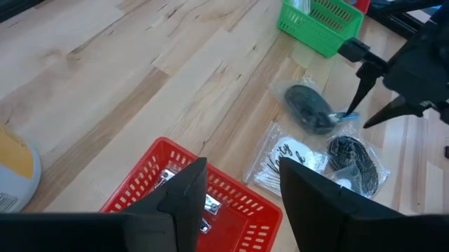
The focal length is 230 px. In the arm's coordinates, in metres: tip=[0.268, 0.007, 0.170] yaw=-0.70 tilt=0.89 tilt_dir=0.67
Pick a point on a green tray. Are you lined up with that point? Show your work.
Green tray: pixel (323, 28)
Where the gripper would land if it went straight down: (197, 219)
Gap right in the picture ~ 0.196 m
Gap up in the picture ~ 0.315 m
Picture right, in the arm's axes = (cos(yaw), sin(yaw)) = (cos(-0.70), sin(-0.70)) = (0.765, -0.644)
Picture up, in the arm's axes = (-sin(yaw), cos(yaw)) = (0.644, 0.765)
Move = gap right * picture right + gap up * picture up = 0.196 * (0.765, -0.644) + 0.315 * (0.644, 0.765) = (0.353, 0.115) m
Goal = tip + move = (0.268, 0.007) + (0.353, 0.115) = (0.621, 0.122) m
Length of the move = sqrt(0.353**2 + 0.115**2) = 0.371 m
Lined up (within 0.02 m)? 0.371 >= 0.02, so no
